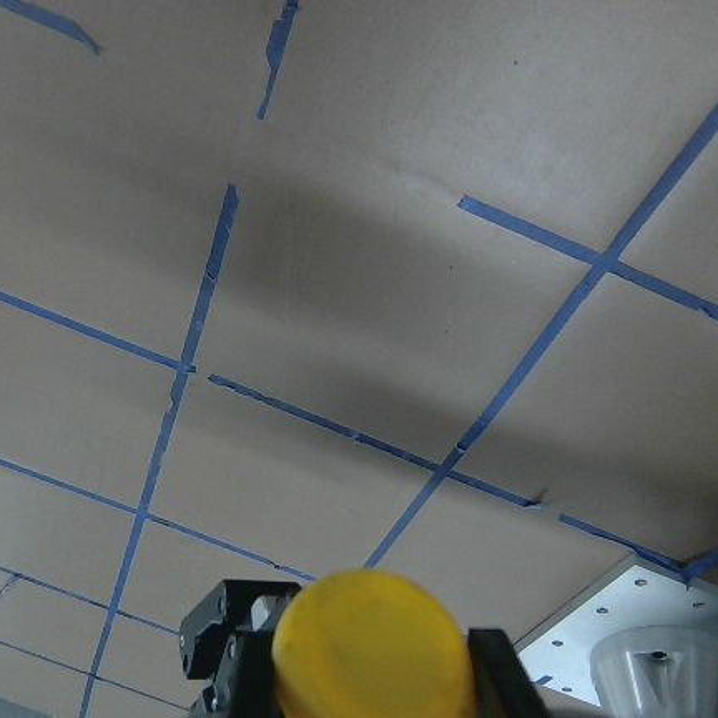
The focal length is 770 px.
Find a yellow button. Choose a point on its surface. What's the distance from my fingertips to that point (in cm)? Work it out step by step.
Where the fingertips would meet: at (372, 677), depth ≈ 16.0 cm
Yellow button: at (369, 655), depth ≈ 14.0 cm
Forward = object depth - fingertip depth = 14.0 - 16.0 = -2.0 cm
Right of the fingertips ≈ -0.2 cm
Down from the fingertips ≈ -1.1 cm
Straight-line distance = √(forward² + right² + down²) = √((-2.0)² + (-0.2)² + (-1.1)²) = 2.3 cm
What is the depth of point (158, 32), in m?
0.451
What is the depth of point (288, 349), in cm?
61.0
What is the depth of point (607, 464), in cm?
62.7
